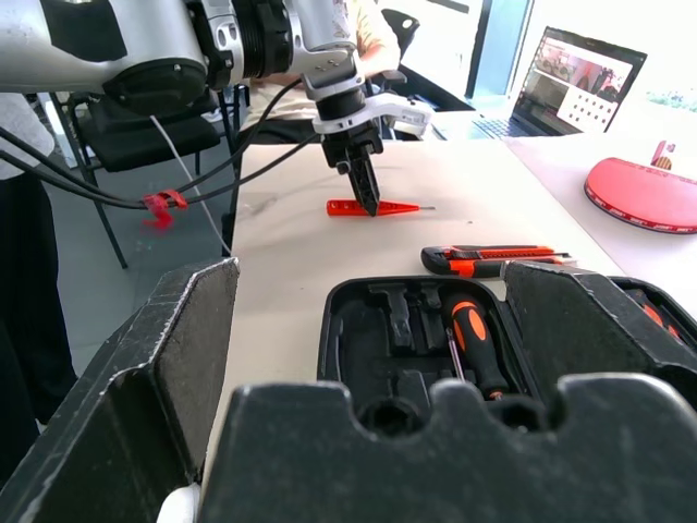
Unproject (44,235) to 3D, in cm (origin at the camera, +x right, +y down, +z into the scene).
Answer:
(-52.5, -3.8, 75.5)

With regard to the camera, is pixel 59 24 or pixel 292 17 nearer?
pixel 59 24

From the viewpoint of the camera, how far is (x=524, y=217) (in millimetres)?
481

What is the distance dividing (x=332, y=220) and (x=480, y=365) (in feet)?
0.741

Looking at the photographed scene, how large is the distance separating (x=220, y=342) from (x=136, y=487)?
0.096 feet

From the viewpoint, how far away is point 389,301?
0.343 meters

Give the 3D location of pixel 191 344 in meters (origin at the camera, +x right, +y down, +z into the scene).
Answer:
(-0.024, 0.014, 0.069)

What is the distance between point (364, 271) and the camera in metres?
0.397

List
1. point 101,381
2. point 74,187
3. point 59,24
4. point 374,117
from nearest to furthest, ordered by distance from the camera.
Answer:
point 101,381
point 59,24
point 74,187
point 374,117

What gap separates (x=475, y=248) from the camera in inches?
16.52

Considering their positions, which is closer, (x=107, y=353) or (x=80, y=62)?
(x=107, y=353)

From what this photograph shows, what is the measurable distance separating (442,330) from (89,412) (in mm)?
298

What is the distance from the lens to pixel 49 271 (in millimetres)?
788

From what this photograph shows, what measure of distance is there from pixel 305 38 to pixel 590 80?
1021 millimetres

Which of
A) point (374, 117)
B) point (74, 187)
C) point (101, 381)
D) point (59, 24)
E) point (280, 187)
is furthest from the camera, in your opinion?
point (280, 187)

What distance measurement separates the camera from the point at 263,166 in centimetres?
55.6

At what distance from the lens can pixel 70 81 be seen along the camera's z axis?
268 millimetres

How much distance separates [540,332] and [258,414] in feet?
0.206

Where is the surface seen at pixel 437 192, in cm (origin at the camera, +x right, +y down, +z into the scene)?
(11.2, -7.9, 51.9)

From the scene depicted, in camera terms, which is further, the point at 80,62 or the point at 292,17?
the point at 292,17

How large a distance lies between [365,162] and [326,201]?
73 millimetres

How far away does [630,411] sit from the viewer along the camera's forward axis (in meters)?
0.048

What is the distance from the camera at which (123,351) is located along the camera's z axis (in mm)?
61
